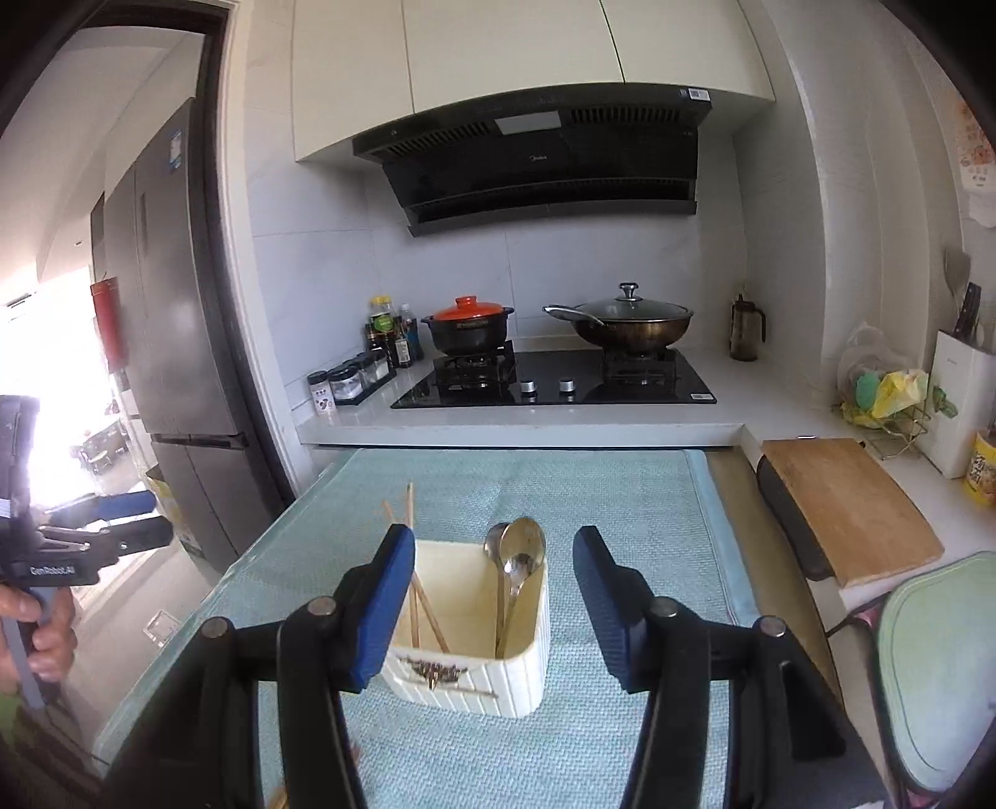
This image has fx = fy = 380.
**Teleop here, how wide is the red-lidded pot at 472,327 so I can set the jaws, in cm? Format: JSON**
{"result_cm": 20.1}

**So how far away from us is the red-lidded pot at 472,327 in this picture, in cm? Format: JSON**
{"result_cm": 93.0}

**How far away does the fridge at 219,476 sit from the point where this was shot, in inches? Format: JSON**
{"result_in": 40.5}

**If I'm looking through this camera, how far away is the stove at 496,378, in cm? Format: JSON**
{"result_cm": 96.8}

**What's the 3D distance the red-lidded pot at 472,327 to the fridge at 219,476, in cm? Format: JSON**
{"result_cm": 95.2}

